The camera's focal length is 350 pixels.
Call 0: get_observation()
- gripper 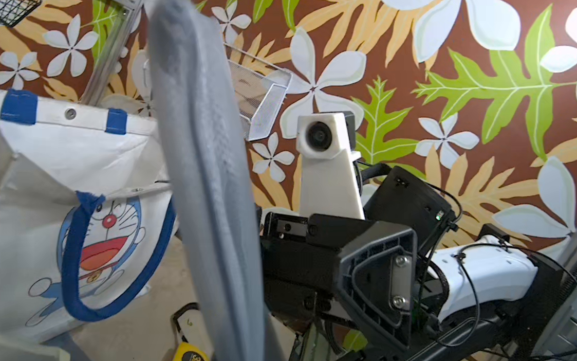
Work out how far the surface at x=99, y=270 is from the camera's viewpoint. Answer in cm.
It's 42.7 centimeters away.
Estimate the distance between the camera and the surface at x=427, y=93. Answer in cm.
68.1 centimeters, roughly.
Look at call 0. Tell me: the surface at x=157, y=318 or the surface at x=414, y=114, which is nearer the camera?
The surface at x=157, y=318, it seems.
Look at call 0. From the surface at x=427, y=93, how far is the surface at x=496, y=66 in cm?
Estimated: 11.9 centimeters.
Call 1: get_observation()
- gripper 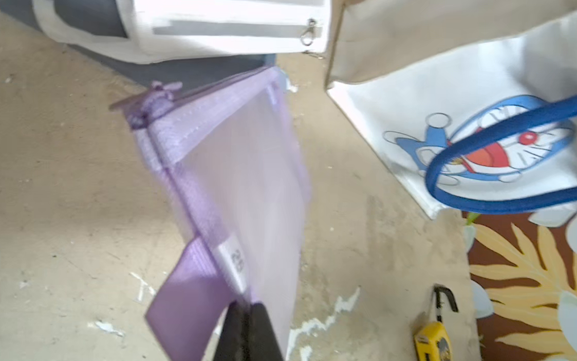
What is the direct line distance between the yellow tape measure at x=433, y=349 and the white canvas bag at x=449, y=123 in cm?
25.4 centimeters or so.
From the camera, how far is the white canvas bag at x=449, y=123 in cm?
It's about 39.6 centimeters away.
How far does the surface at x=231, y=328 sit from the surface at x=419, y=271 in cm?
approx 48.4 centimeters
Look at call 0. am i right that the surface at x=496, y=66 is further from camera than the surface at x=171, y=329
yep
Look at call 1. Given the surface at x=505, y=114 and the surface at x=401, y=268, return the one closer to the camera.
The closer one is the surface at x=505, y=114.
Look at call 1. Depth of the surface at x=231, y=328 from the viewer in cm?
Its depth is about 8.6 centimeters.
